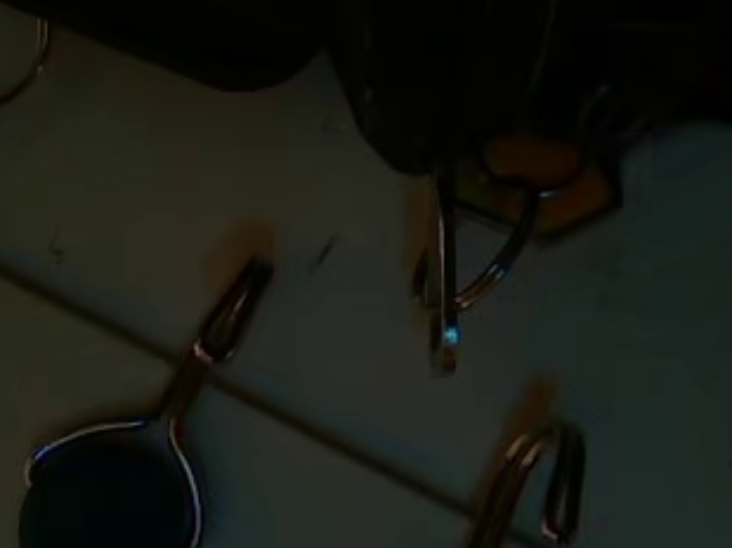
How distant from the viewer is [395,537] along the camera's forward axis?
5.07 inches

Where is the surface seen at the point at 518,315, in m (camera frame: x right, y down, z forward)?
(0.021, 0.006, 0.131)

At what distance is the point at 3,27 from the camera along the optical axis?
12.1 cm

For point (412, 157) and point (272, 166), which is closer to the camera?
point (412, 157)

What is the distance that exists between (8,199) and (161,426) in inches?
1.42

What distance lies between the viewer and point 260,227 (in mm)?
126

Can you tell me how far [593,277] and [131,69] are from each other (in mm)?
70

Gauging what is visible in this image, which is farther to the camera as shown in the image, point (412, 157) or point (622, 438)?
point (622, 438)

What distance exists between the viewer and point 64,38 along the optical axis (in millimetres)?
122

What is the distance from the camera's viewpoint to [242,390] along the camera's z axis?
0.126 meters

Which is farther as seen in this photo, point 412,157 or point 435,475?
point 435,475

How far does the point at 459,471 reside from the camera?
0.426 feet

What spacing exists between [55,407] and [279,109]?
1.96 inches

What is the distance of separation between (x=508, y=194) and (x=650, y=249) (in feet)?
0.077

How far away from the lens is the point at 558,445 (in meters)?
0.132

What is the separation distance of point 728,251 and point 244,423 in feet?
0.239

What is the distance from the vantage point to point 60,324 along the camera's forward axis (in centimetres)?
12.3

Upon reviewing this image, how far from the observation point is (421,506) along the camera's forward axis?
0.129 metres

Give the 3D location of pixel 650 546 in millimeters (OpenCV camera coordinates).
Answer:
(40, 39, 133)

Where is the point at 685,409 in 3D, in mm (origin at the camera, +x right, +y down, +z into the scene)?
(46, 19, 134)

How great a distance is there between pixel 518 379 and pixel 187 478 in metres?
0.047
